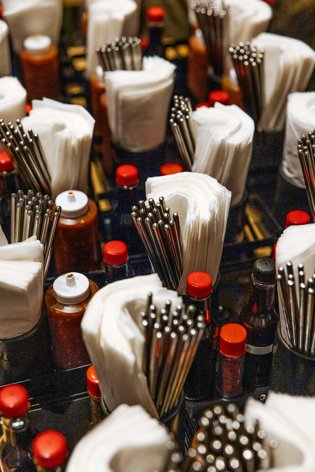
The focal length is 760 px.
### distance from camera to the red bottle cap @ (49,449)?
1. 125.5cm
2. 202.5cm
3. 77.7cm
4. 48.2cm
3

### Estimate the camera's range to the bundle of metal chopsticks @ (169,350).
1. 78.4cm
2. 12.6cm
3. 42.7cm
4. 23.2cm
1

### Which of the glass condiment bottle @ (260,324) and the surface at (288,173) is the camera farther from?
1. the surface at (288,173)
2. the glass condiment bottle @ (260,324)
1

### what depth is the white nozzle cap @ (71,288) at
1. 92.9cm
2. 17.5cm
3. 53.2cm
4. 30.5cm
1

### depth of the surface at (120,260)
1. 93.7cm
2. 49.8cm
1

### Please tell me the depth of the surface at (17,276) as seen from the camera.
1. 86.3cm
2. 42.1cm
1

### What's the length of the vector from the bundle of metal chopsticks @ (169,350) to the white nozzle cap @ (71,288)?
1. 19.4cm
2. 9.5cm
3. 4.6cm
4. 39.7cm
1

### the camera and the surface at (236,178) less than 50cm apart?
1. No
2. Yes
1

